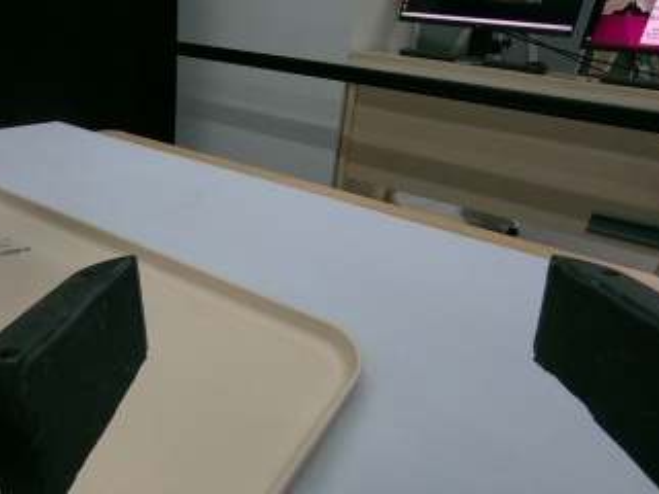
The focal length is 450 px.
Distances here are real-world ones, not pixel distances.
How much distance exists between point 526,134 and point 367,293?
3.762 feet

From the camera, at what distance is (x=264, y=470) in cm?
17.5

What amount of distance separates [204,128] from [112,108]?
0.530 metres

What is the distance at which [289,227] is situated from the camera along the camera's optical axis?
40.0 centimetres

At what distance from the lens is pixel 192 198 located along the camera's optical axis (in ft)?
1.419

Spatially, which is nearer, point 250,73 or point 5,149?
point 5,149

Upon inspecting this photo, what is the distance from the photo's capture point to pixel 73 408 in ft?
0.215

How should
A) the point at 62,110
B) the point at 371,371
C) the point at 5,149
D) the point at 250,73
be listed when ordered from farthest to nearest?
the point at 250,73 > the point at 62,110 > the point at 5,149 > the point at 371,371

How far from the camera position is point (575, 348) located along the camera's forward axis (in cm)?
8.7

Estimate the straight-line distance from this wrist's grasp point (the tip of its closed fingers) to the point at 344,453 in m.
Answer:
0.112

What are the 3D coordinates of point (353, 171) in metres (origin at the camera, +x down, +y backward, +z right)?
(-0.262, -1.571, 0.080)

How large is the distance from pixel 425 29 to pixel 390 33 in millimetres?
271

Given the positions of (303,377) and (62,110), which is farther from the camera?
(62,110)

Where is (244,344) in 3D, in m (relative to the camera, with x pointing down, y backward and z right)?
(0.053, -0.242, -0.047)

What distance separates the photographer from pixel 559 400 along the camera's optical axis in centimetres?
23.8

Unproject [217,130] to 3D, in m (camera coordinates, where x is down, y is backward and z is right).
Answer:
(-0.461, -1.749, -0.446)

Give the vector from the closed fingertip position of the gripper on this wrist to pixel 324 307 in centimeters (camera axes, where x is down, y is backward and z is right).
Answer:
(3.3, -17.5, -0.6)

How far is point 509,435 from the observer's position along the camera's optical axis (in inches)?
8.31

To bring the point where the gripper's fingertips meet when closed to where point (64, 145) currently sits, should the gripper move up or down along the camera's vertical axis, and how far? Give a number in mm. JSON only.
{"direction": "up", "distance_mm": 136}

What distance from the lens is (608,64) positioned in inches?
62.00

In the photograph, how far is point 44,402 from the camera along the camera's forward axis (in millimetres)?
59

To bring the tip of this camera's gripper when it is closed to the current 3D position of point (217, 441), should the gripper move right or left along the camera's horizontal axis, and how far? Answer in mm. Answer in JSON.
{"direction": "left", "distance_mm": 49}

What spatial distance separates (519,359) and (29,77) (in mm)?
1219

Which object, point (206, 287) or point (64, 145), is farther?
point (64, 145)

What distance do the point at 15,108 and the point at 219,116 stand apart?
0.791 meters

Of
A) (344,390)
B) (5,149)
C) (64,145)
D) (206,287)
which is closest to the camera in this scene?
(344,390)

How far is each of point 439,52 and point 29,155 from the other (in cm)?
167.0
